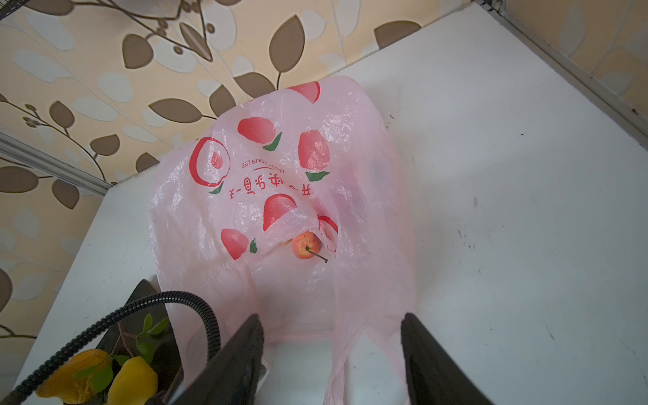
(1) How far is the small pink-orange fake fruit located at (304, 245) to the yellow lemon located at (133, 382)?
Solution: ~10.8 in
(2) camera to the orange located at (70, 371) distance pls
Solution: ~12.8 in
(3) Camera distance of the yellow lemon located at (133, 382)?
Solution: ~11.6 in
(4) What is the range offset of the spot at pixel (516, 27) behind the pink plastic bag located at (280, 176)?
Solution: ~5.2 in
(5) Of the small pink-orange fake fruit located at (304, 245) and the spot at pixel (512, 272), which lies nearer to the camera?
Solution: The spot at pixel (512, 272)
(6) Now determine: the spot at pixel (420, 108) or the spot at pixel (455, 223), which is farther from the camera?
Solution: The spot at pixel (420, 108)
